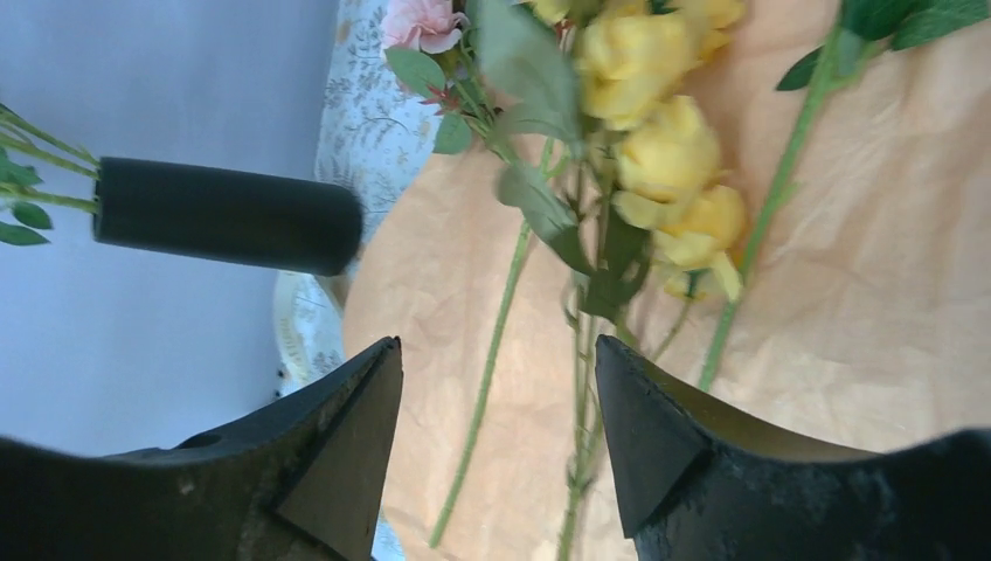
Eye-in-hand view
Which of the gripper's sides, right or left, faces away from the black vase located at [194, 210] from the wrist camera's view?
right
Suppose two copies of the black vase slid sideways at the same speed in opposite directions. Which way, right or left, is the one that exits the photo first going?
left
